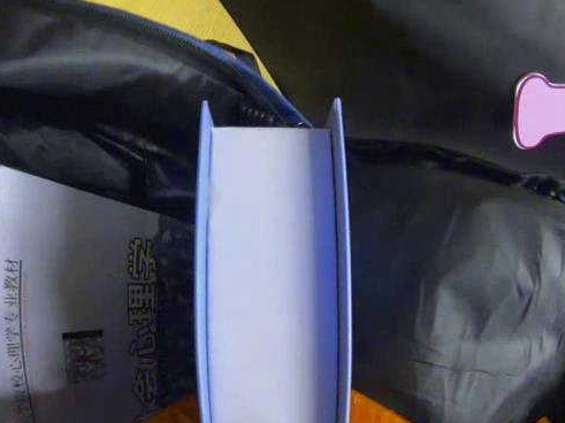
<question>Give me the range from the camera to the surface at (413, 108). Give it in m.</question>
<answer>approximately 0.516 meters</answer>
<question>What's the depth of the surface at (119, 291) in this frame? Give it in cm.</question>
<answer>approximately 15.7 centimeters</answer>
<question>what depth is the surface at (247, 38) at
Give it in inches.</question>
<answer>approximately 18.0 inches</answer>
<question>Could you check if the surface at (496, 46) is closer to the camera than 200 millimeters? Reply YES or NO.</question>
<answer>NO</answer>
